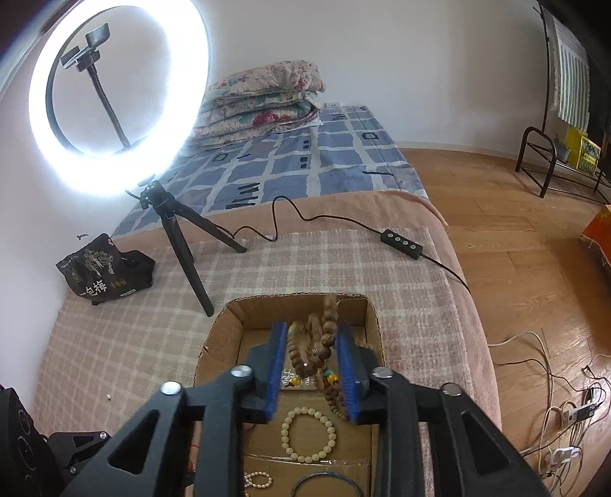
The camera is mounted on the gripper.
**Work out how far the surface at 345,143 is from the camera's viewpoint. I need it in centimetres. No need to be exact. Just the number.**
71

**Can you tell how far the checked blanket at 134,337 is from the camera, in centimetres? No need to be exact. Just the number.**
31

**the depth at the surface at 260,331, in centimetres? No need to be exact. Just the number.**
28

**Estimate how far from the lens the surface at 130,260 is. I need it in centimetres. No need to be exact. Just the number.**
34

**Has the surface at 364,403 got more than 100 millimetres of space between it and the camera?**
no

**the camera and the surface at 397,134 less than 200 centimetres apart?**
yes

